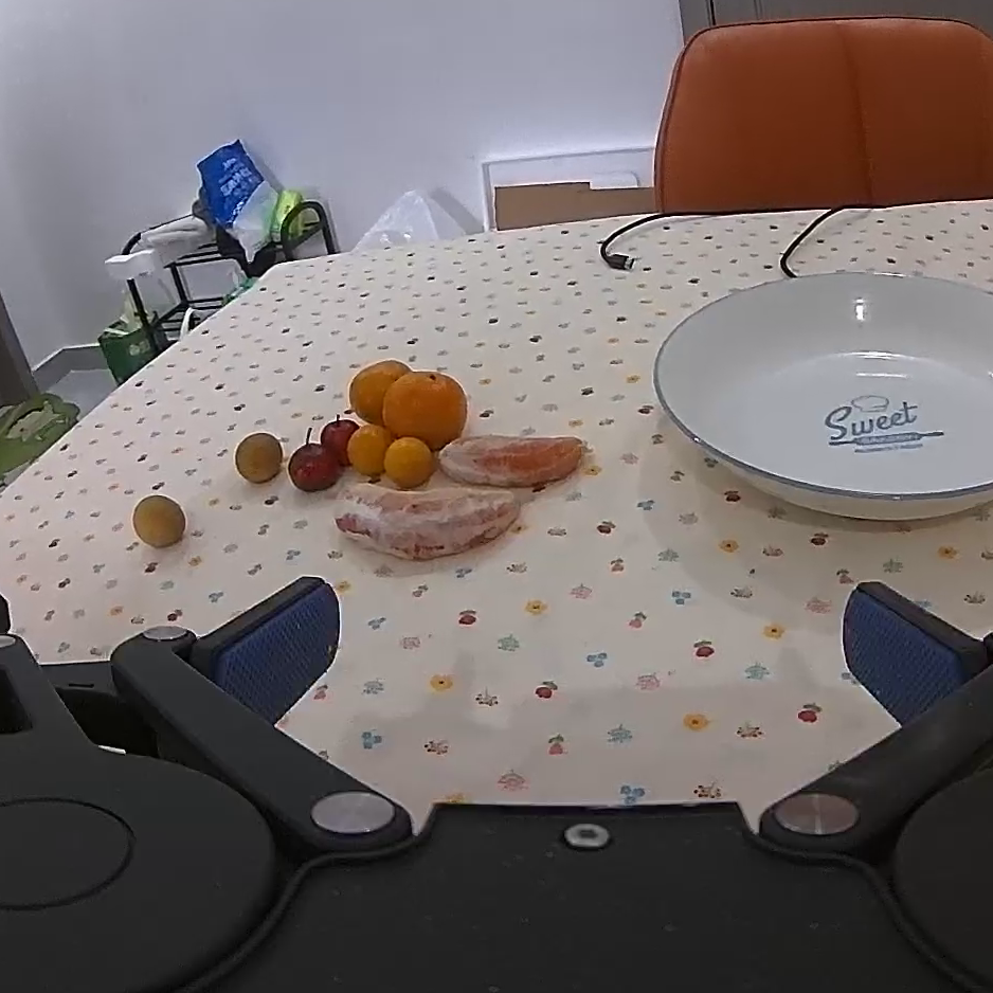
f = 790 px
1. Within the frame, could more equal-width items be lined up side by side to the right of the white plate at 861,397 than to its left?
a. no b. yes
a
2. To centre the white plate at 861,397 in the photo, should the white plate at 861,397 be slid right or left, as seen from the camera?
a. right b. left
b
